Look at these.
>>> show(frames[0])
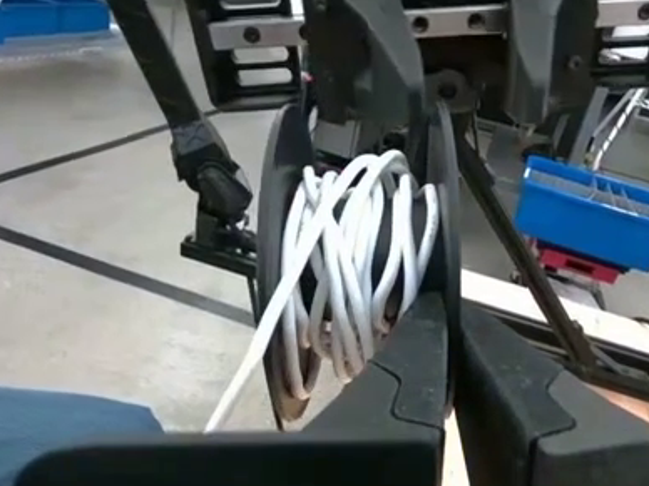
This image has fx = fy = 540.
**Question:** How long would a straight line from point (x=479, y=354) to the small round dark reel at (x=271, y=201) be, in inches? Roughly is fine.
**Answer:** Roughly 2 inches in a straight line.

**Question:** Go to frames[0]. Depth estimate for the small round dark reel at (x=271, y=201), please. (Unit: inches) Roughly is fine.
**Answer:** It's about 4 inches away.

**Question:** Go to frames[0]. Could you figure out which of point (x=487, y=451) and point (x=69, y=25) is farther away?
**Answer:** Point (x=69, y=25).

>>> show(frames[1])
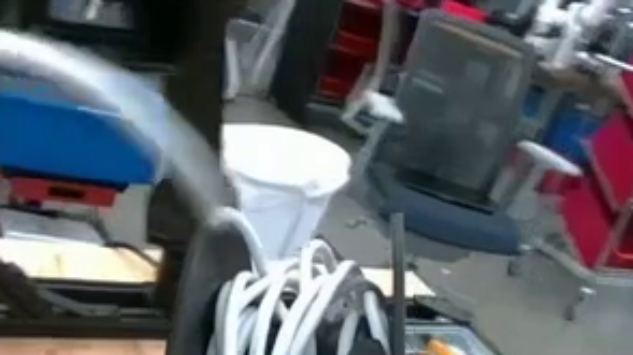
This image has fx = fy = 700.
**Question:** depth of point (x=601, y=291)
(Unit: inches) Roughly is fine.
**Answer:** The depth is 141 inches.

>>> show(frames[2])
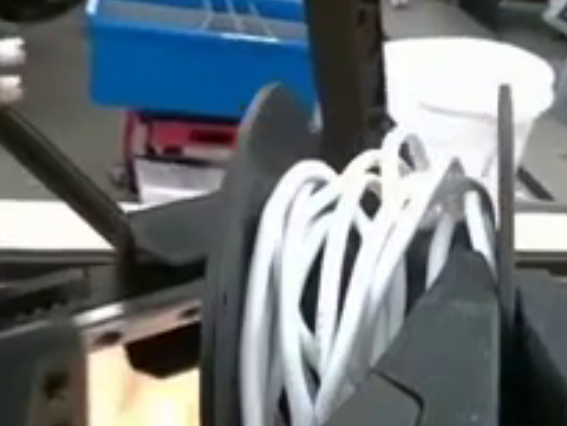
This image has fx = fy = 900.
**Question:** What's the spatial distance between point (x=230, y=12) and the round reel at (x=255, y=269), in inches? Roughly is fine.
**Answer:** Around 85 inches.

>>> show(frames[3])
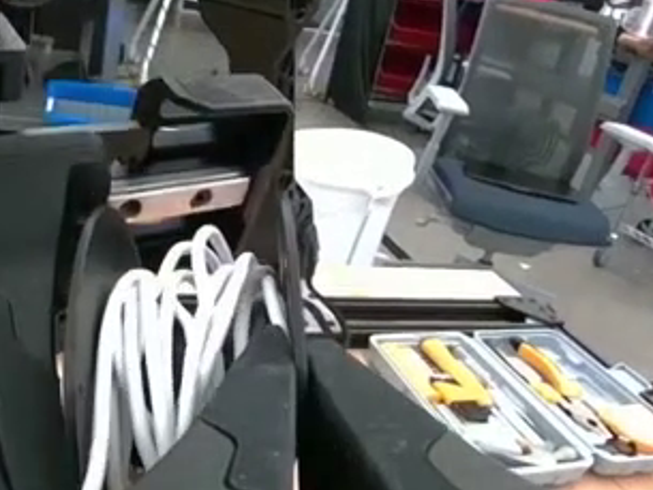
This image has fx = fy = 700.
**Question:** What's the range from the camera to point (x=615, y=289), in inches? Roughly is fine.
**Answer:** Its depth is about 123 inches.

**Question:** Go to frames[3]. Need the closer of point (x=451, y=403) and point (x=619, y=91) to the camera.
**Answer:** Pretty sure it's point (x=451, y=403).

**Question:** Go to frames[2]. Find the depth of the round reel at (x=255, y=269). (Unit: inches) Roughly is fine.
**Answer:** The round reel at (x=255, y=269) sits about 5 inches away.

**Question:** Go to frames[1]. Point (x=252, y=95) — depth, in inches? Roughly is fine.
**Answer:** 199 inches or so.

